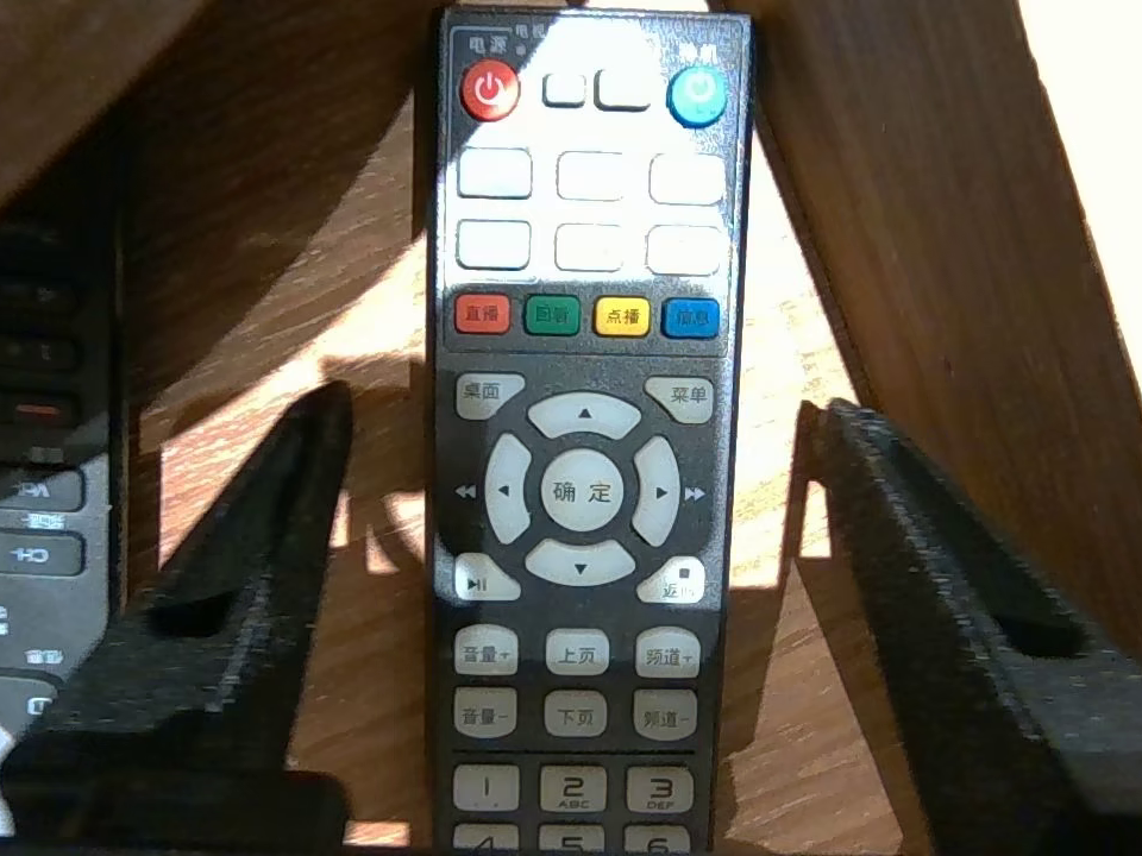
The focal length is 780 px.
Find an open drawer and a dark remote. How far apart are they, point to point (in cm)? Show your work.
Open drawer: at (361, 666), depth ~ 14.2 cm
Dark remote: at (587, 476), depth ~ 8.7 cm
Difference in the image plane ~ 5.3 cm
Depth difference = 14.2 - 8.7 = 5.5 cm
Straight-line distance = sqrt(difference in the image plane**2 + depth difference**2) = sqrt(5.3**2 + 5.5**2) = 7.6 cm
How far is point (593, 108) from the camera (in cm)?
8.3
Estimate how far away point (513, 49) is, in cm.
8.2
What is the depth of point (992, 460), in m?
0.102
